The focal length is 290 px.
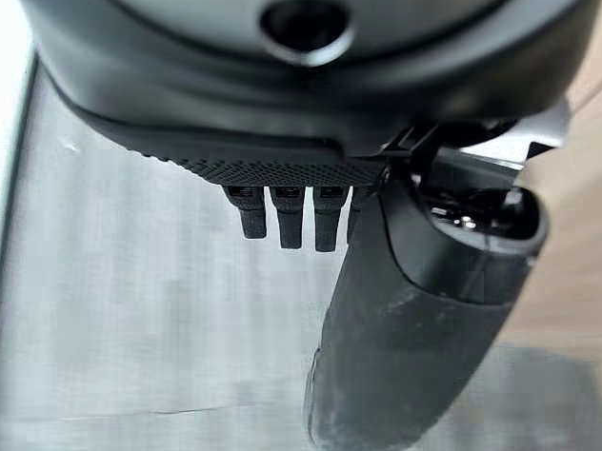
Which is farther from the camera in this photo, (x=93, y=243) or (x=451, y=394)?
(x=93, y=243)

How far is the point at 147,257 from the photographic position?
0.58 metres

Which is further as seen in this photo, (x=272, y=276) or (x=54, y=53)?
(x=272, y=276)

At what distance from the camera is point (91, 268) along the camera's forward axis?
0.58 metres

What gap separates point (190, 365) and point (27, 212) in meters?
0.47

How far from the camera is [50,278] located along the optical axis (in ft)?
1.89

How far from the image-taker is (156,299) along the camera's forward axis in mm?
558

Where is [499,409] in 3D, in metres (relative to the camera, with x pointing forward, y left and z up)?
(0.481, -0.352, -0.326)

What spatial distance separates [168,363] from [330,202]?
1.756ft

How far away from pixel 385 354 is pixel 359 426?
0.03 metres

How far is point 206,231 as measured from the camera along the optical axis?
1.954 feet

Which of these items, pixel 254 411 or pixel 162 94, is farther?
pixel 254 411

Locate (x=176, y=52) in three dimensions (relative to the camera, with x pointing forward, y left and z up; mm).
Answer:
(45, 18, 26)

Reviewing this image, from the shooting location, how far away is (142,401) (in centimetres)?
50.5

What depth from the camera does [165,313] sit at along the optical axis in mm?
550

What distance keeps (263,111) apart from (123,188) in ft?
2.26

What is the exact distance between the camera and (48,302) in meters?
0.56

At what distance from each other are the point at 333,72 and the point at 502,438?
2.197 ft

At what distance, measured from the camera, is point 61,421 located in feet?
1.63

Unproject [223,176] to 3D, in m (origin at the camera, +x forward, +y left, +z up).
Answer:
(0.082, 0.022, 0.014)

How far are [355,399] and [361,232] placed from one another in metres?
0.05
